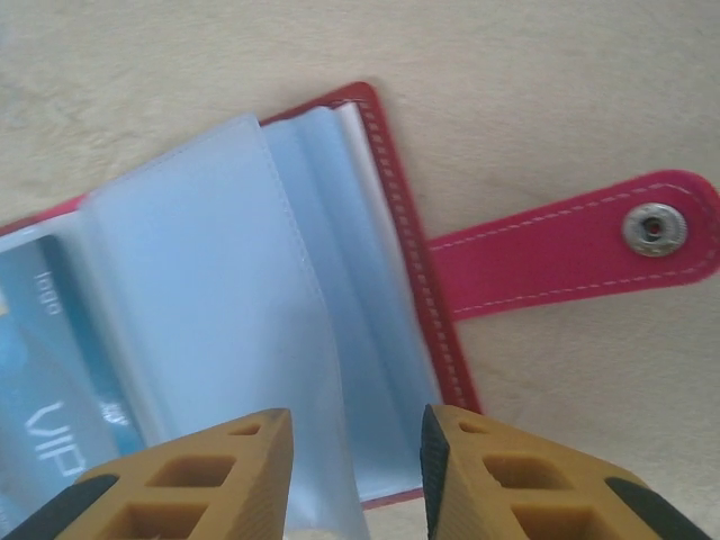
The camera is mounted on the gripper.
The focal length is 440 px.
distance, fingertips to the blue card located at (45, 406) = 94mm.
